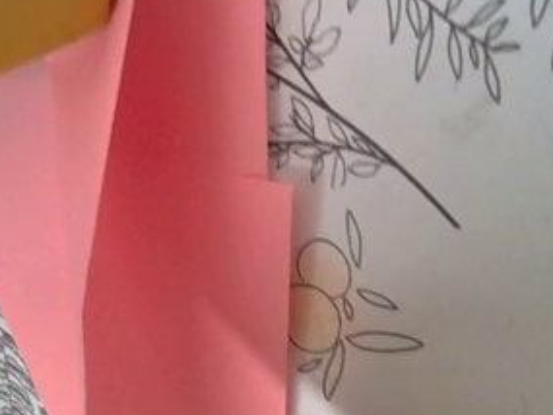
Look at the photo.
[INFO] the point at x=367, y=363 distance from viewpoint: 0.103 m
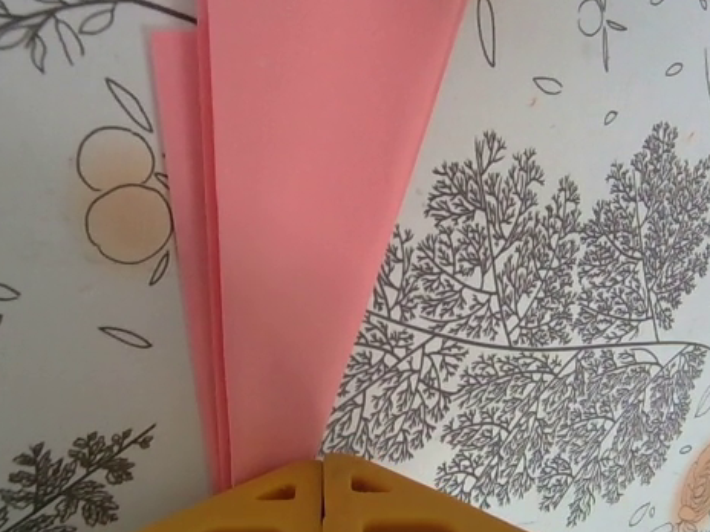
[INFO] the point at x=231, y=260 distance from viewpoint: 0.077 m
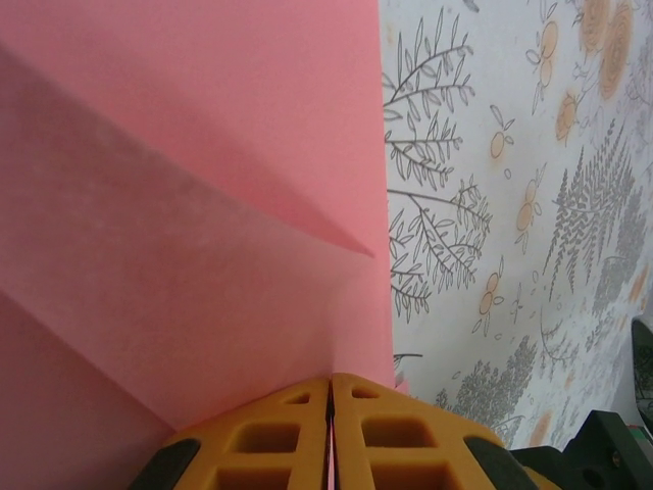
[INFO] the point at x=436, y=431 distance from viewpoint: 0.065 m
